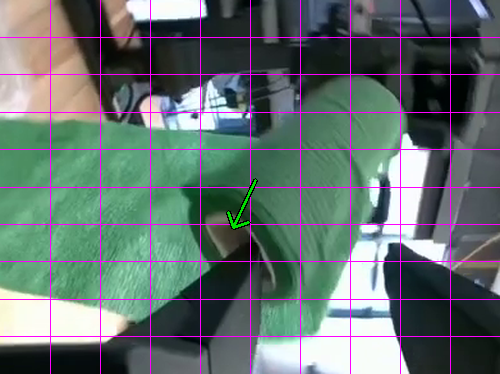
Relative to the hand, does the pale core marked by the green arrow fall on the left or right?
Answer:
left
